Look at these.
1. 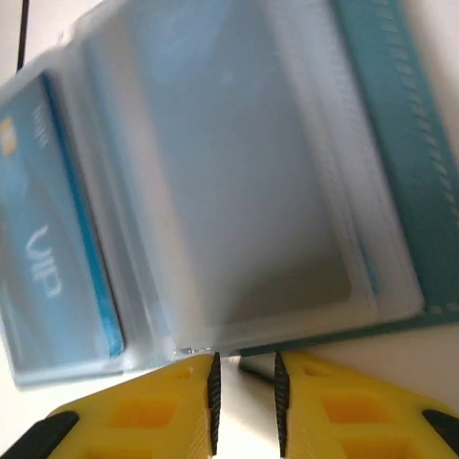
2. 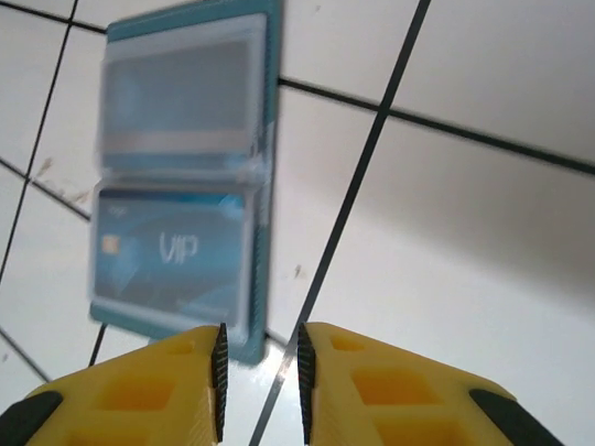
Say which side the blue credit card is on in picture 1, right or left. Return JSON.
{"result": "left"}
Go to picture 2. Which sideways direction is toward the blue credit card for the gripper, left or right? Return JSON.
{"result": "left"}
